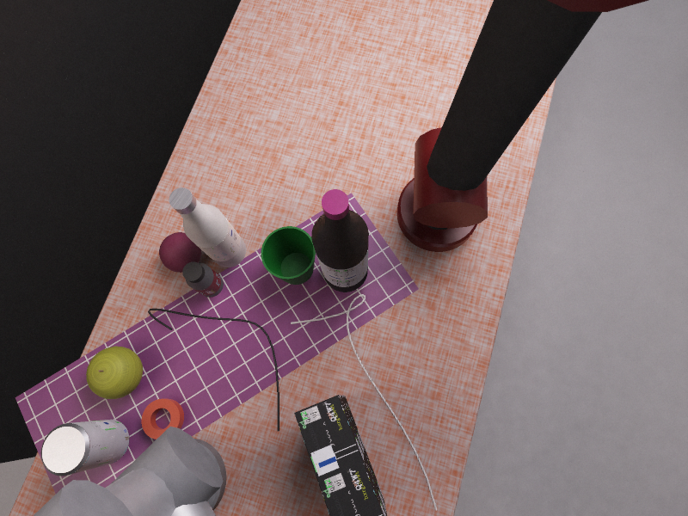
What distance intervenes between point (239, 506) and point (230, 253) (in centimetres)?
38.4

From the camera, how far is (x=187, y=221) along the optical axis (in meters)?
0.660

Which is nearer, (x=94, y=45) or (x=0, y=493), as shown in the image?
(x=94, y=45)

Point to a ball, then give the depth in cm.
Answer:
[178,252], 77.8 cm

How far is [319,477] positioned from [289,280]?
0.995 ft

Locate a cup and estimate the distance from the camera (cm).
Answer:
[289, 254], 83.2 cm

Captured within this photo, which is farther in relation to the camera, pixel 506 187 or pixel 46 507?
pixel 506 187

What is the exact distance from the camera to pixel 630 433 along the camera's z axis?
5.258 ft

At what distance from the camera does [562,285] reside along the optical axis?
1.745 m

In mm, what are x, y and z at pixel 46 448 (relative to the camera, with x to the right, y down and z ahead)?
(-395, 253, 649)

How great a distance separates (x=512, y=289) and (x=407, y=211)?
1.076 metres

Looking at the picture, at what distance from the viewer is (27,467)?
1649 millimetres

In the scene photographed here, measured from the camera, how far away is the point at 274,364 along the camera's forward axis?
2.574 ft

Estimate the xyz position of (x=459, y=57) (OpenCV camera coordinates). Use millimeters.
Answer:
(221, -383, 932)

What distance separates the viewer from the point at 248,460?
749 millimetres

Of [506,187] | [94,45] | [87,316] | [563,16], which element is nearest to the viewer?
[563,16]

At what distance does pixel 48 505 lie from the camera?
394 mm

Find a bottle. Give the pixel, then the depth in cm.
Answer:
(340,243), 60.7 cm

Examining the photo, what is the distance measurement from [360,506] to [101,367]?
43.5 centimetres

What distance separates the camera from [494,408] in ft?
5.383
